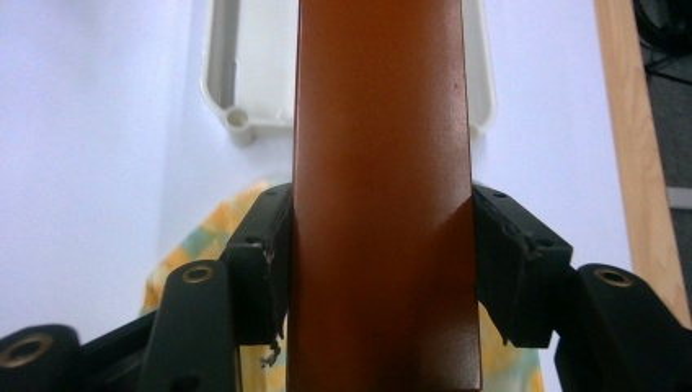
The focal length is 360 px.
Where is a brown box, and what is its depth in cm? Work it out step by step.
Location: (384, 187)
Endpoints: (294, 196), (470, 196)
Apparent size = 470 - 294 = 176 px
True size: about 4.0 cm
Distance from the camera = focal length * true size / apparent size = 360 * 4.0 / 176 = 8.2 cm
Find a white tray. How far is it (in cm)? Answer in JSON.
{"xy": [239, 115], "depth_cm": 21.9}
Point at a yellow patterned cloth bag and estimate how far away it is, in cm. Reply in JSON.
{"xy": [191, 245], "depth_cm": 22.7}
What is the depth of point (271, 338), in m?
0.071
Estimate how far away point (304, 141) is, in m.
0.080
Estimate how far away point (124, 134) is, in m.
0.237
